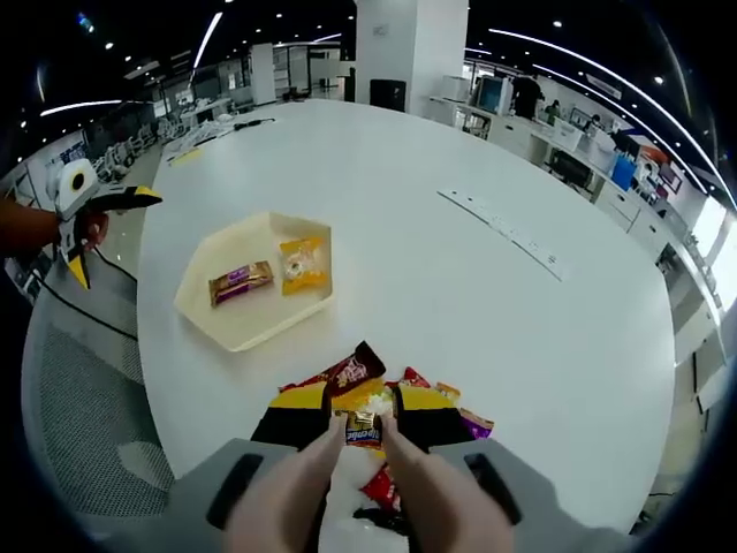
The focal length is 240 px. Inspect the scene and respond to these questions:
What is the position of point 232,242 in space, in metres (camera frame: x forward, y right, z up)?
(0.318, -0.196, 0.054)

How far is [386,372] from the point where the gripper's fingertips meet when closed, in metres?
0.10

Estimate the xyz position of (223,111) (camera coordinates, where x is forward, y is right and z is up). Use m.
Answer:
(3.413, -2.849, 3.391)

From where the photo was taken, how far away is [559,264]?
1.081 ft

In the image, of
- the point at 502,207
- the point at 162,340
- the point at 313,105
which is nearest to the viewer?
the point at 162,340

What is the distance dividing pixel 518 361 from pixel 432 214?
272 millimetres

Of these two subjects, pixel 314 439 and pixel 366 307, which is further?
pixel 366 307

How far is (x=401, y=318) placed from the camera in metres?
0.26

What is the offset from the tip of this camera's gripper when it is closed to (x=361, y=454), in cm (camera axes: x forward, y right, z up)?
(4.1, -1.5, -9.5)

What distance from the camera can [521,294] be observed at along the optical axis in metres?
0.29

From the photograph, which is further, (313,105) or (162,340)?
(313,105)

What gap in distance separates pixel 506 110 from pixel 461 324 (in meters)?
2.44

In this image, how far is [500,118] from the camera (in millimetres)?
1568

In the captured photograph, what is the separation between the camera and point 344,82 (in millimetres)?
2718

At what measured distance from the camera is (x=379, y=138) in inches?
26.59

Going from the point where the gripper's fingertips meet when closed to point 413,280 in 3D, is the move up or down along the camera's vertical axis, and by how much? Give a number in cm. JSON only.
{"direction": "up", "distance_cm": 5.3}

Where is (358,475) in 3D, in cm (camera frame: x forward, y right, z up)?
(15.6, -0.5, -16.6)

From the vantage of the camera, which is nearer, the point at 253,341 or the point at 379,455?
the point at 379,455

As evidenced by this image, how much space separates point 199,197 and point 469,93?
104.84 inches

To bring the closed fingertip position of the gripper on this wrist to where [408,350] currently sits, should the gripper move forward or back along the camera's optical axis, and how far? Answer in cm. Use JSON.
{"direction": "forward", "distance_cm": 10.9}

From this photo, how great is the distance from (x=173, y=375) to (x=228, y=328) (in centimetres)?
9.5

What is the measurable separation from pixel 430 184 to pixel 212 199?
0.47 metres

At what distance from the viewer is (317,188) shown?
0.45 meters

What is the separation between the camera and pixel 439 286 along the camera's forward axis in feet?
0.96

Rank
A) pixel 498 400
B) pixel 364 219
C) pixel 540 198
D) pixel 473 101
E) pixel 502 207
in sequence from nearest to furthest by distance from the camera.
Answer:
1. pixel 498 400
2. pixel 364 219
3. pixel 502 207
4. pixel 540 198
5. pixel 473 101

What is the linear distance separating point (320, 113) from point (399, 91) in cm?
176.8

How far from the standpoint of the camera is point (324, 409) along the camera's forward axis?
0.258ft
